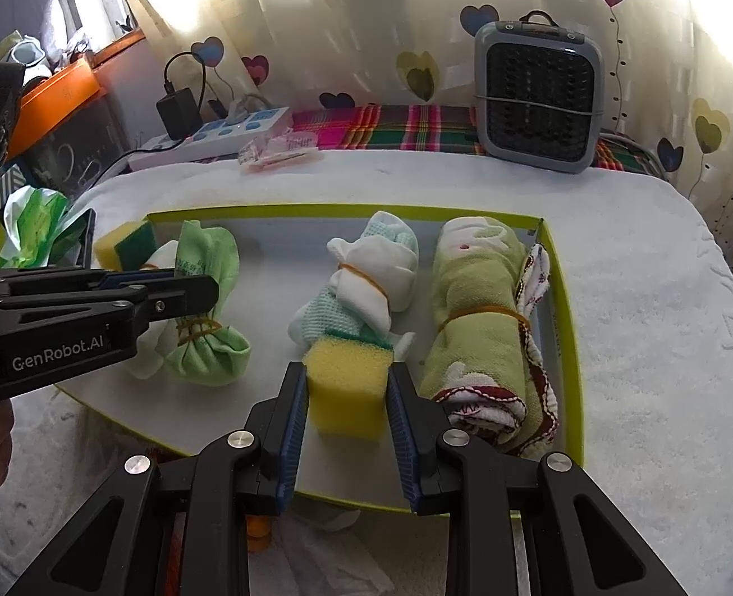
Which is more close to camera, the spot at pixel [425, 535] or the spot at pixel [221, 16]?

In this photo, of the spot at pixel [425, 535] and the spot at pixel [221, 16], the one closer to the camera is the spot at pixel [425, 535].

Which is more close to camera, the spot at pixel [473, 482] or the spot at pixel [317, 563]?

In this photo, of the spot at pixel [473, 482] and the spot at pixel [317, 563], the one closer to the camera is the spot at pixel [473, 482].

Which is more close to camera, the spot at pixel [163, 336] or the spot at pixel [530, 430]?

In this photo, of the spot at pixel [163, 336] and the spot at pixel [530, 430], the one closer to the camera is the spot at pixel [530, 430].

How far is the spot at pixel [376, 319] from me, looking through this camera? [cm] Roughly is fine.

The spot at pixel [376, 319] has a depth from the camera of 15 cm.

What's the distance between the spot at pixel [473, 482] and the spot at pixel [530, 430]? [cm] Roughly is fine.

The spot at pixel [473, 482] and the spot at pixel [530, 430] sit about 5 cm from each other.

